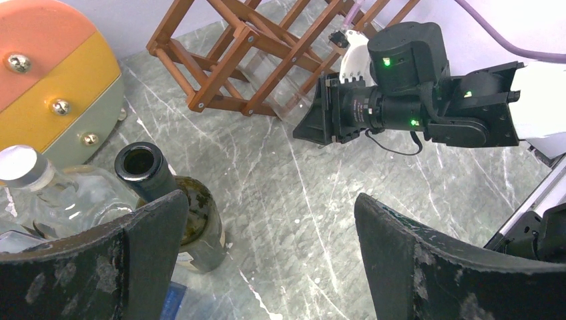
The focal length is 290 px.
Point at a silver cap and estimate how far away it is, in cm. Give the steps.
Location: (24, 163)
Edge pixels: (24, 145), (24, 186)
Apparent size = 186 - 145 = 41 px
Actual size: about 3.4 cm
Distance from the camera = focal length * actual size / apparent size = 290 * 3.4 / 41 = 24.0 cm
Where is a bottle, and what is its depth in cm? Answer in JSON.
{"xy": [140, 165], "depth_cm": 18.5}
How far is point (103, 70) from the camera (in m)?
0.42
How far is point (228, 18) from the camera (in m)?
0.34
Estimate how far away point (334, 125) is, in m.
0.40
